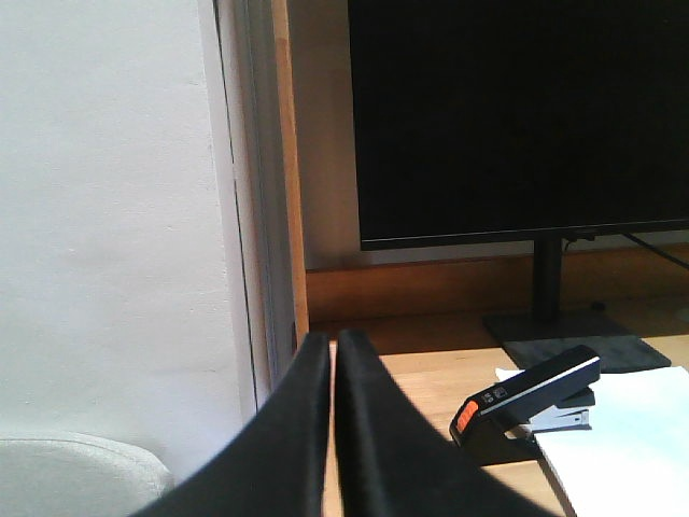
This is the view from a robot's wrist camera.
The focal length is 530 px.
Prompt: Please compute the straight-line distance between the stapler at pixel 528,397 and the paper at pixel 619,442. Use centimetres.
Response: 9.6 centimeters

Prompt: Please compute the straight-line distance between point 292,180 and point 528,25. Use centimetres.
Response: 31.3 centimeters

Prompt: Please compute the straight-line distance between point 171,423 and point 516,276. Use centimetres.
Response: 53.7 centimeters

